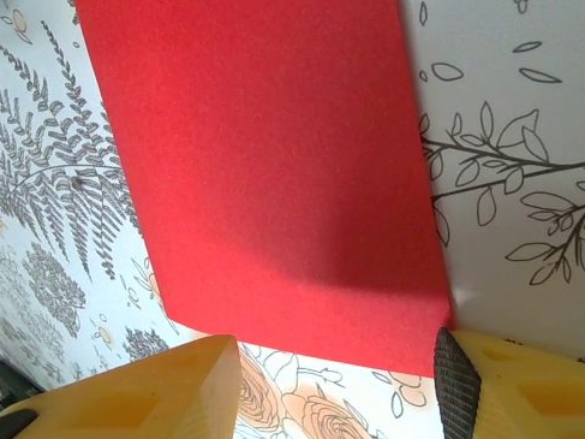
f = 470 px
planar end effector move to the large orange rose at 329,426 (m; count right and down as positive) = -0.003, 0.051
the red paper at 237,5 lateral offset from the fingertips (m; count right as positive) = -0.021
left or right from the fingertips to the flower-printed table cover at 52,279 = left
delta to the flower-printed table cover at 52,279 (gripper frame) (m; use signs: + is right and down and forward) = -0.144, 0.077, 0.124
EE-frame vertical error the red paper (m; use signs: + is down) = -0.063
